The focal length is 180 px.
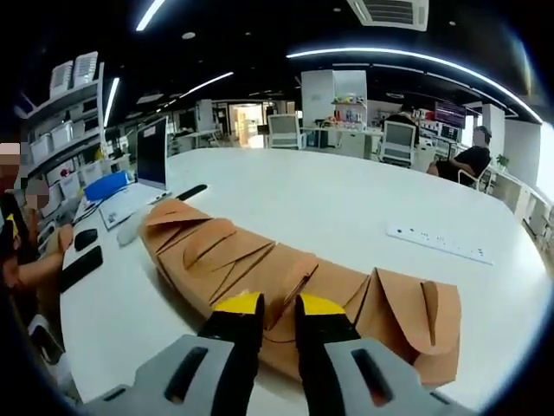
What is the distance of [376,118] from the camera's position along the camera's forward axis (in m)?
4.551

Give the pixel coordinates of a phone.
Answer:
[83,269]

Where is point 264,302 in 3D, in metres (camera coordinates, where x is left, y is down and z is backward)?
(0.010, 0.062, -0.110)

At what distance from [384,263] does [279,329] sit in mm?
221

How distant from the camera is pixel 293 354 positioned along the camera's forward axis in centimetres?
8.3

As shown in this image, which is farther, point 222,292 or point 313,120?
point 313,120

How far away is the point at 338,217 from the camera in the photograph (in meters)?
0.370

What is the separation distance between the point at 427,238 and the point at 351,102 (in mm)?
3611

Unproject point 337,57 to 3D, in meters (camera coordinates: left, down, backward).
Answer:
(-1.409, -3.733, -3.177)

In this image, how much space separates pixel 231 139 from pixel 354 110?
3.650m

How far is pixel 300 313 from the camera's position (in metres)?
0.089

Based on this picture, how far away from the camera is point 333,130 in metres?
2.686

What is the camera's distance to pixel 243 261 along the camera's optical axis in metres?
0.160

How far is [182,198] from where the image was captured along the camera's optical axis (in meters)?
0.468

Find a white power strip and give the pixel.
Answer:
(438, 244)

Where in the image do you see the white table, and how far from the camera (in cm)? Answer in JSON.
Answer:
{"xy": [345, 199], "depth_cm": 43.7}

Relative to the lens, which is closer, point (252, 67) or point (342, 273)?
point (342, 273)

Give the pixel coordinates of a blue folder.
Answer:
(108,186)

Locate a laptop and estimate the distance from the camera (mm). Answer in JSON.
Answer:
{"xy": [155, 156], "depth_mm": 513}

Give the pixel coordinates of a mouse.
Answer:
[86, 239]

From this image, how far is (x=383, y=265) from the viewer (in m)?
0.240

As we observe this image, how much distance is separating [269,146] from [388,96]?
4.558m

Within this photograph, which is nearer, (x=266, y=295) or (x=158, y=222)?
(x=266, y=295)
